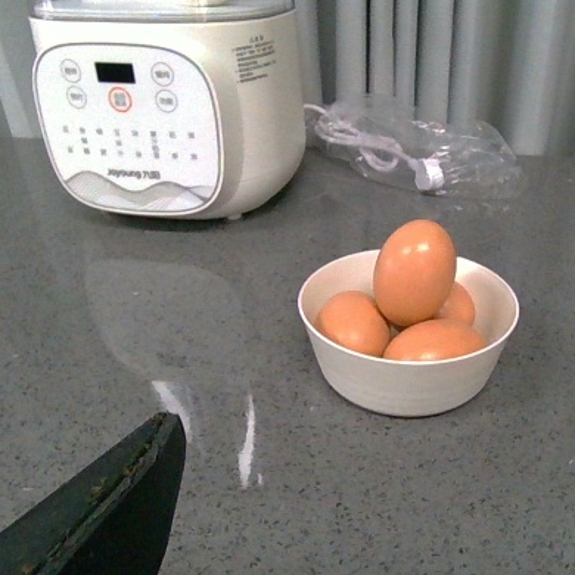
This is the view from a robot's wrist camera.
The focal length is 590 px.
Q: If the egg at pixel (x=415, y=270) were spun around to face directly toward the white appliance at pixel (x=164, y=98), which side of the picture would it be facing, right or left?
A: left
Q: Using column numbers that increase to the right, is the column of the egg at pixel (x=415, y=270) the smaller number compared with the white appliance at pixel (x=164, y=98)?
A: no
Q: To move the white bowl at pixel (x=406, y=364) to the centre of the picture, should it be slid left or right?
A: left
